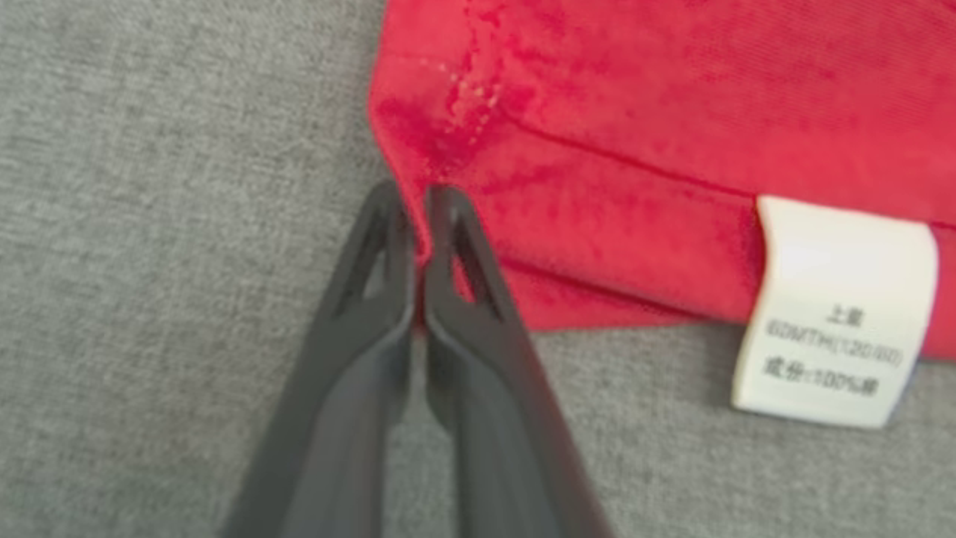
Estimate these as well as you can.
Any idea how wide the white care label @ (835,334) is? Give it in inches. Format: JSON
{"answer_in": 0.9}
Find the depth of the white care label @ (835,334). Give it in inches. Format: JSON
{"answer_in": 3.9}
